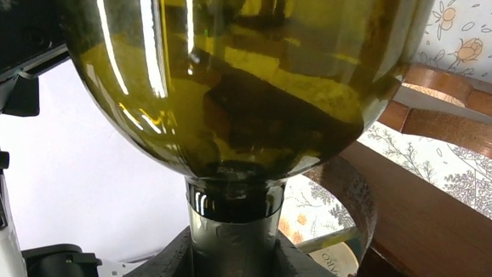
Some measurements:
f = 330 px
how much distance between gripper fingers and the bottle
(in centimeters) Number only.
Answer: 9.6
